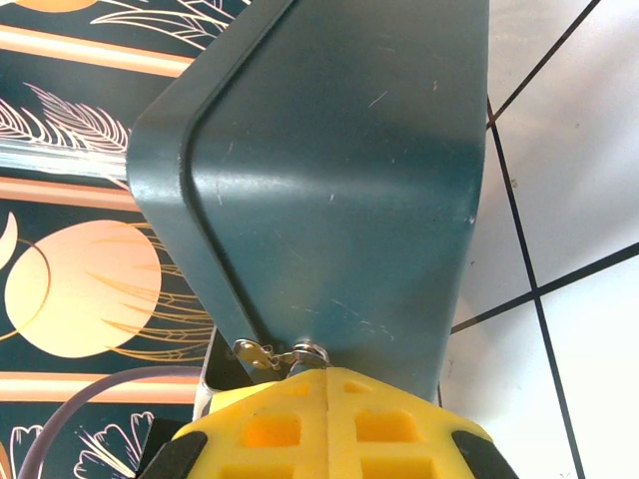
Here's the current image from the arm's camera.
The padlock located at (x=311, y=351) and the point at (x=528, y=459): which is further from the camera?
Answer:
The point at (x=528, y=459).
Is the point at (x=553, y=67) in front of the point at (x=601, y=225), as seen from the camera? True or false?
Answer:
False.
What distance separates the point at (x=526, y=306) from the camera?
Answer:
~17.9 cm.
Which of the point at (x=359, y=72) and the point at (x=37, y=190) is at the front, depth-wise?
Answer:
The point at (x=359, y=72).
